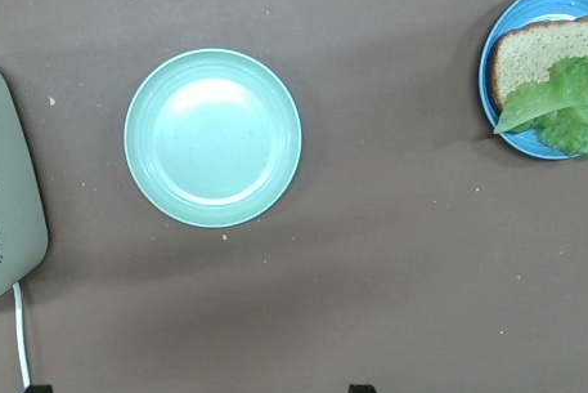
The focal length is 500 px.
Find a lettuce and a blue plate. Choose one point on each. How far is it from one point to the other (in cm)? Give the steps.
Lettuce: at (583, 110), depth ~ 55.4 cm
Blue plate: at (211, 126), depth ~ 57.3 cm
Gap in the image plane ~ 41.8 cm
Depth gap = 57.3 - 55.4 = 1.9 cm
Distance = sqrt(gap in the image plane**2 + depth gap**2) = sqrt(41.8**2 + 1.9**2) = 41.8 cm
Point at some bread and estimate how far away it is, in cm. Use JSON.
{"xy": [523, 56], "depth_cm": 56.2}
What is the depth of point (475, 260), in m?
0.622
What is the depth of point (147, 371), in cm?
62.9
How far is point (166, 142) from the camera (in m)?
0.573
